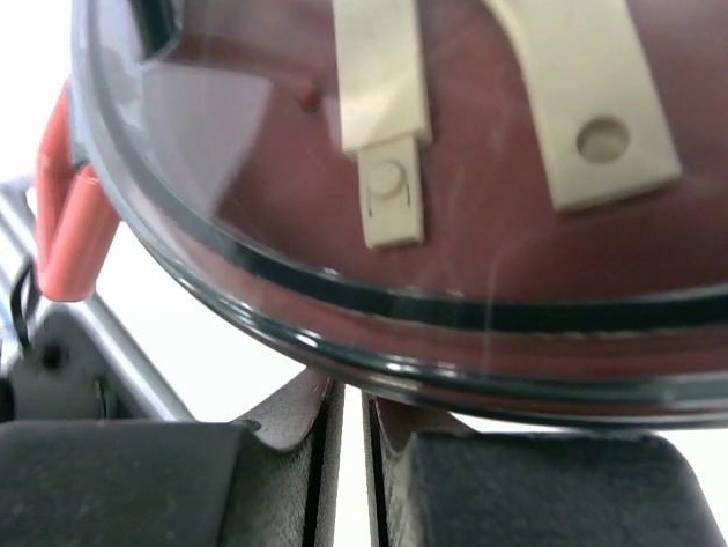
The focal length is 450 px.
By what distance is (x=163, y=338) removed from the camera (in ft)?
0.958

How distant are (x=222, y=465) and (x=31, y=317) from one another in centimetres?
40.4

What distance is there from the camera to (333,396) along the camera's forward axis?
0.097 meters

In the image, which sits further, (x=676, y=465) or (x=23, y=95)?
(x=23, y=95)

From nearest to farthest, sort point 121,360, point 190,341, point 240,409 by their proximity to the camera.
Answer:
point 240,409 < point 190,341 < point 121,360

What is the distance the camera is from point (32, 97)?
432mm

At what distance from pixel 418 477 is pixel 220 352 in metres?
0.250

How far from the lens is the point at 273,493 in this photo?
4.6 cm

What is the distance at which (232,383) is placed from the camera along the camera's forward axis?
10.24 inches

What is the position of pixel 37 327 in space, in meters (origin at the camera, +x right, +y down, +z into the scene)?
(-0.249, 0.041, 0.340)

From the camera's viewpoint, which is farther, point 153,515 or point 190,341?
point 190,341

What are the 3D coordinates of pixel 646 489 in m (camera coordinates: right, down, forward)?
(0.020, 0.015, 0.031)

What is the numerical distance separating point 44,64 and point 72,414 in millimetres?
353

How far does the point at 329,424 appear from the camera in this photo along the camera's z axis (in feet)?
0.283

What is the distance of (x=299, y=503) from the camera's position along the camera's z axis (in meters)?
0.052

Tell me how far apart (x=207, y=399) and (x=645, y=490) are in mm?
265

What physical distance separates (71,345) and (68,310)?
3.2cm

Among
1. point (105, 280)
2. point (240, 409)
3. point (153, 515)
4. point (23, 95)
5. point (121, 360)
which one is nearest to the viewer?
point (153, 515)

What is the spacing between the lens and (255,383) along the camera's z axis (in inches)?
9.99

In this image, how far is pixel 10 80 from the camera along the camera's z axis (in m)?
0.417

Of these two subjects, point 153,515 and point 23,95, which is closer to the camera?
point 153,515

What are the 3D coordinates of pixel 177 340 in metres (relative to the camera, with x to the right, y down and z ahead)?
(-0.119, 0.043, 0.287)
